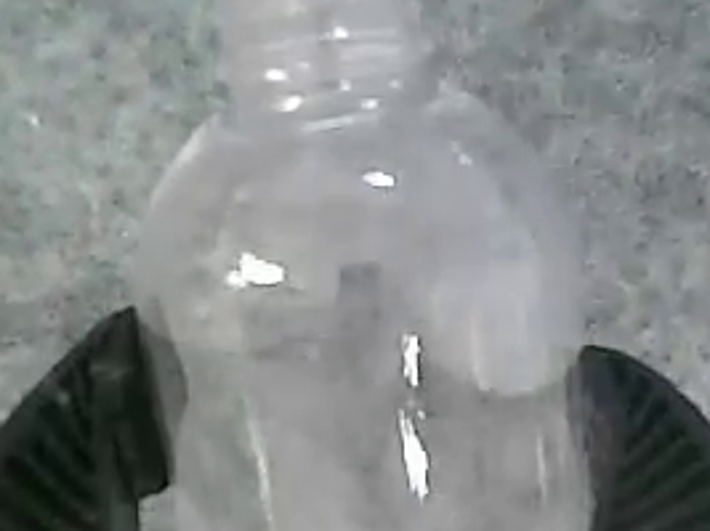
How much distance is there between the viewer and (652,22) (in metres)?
0.151

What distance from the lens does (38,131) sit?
0.477 ft

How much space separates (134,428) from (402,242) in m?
0.037

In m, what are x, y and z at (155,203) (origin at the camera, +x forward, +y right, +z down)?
(0.147, -0.024, -0.008)

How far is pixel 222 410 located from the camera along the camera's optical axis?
0.456 ft

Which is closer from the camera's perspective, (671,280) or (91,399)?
(91,399)

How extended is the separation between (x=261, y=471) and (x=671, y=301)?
61mm

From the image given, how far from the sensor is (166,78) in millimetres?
145

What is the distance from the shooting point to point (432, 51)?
14.5 cm

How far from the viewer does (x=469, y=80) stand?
15.0cm

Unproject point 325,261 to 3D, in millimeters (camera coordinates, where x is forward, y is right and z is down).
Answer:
(136, -3, 0)

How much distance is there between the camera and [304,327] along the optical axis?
0.137 m

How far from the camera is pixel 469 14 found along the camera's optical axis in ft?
0.484

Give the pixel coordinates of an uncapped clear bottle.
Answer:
(355, 444)

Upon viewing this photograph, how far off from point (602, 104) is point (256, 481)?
0.064m

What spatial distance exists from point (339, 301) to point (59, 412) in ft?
0.116
